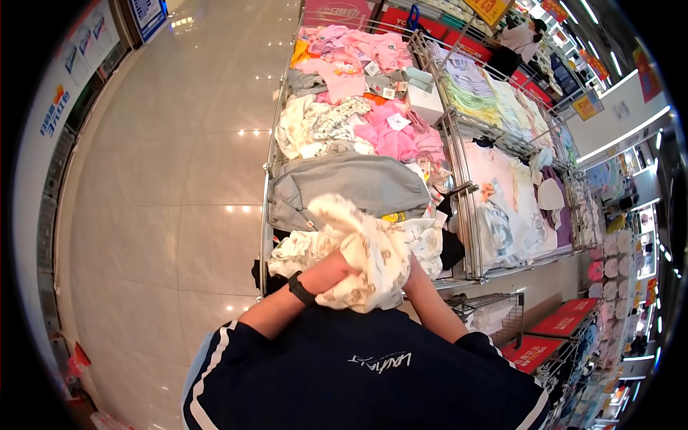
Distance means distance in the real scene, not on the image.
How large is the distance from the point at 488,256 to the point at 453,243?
0.576 ft

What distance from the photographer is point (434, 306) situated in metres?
0.389

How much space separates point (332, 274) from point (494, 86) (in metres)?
1.858

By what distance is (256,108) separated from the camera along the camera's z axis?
5.466 ft

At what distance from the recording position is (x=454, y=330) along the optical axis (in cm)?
36.9

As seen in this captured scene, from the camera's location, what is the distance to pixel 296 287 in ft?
1.131

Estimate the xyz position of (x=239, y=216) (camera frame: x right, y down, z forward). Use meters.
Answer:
(-0.753, -0.015, 1.333)

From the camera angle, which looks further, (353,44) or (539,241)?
(539,241)

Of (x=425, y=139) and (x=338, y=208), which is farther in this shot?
(x=425, y=139)

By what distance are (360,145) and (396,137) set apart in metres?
0.140

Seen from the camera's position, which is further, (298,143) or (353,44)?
(353,44)

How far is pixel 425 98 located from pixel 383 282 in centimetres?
88.3

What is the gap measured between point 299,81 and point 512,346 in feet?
6.646

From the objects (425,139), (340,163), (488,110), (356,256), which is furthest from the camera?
(488,110)

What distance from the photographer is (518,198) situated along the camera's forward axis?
1.025 metres

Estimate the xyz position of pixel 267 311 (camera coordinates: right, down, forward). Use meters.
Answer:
(-0.145, 0.158, 0.335)

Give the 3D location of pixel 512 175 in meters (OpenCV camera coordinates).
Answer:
(0.950, -0.260, 1.035)

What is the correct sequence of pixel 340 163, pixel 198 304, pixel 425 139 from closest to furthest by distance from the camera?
1. pixel 340 163
2. pixel 425 139
3. pixel 198 304

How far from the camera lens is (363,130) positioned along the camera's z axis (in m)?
0.705

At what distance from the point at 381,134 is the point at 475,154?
592mm

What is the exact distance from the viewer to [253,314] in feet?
1.103

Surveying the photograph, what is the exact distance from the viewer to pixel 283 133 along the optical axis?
26.45 inches

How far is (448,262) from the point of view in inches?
31.86
